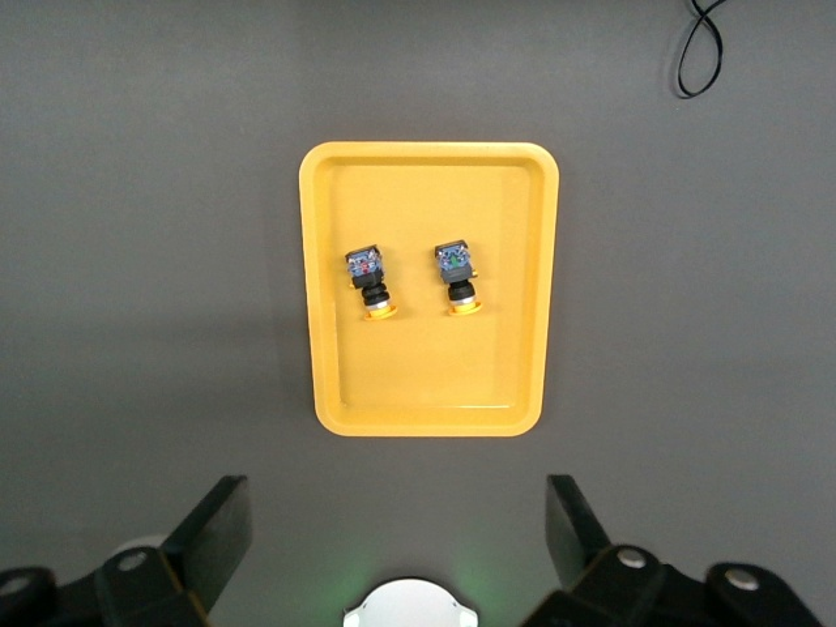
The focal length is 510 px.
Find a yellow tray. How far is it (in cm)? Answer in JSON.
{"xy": [422, 371], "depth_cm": 60.4}
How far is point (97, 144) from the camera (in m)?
0.533
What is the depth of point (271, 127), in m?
0.525
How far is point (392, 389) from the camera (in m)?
0.612
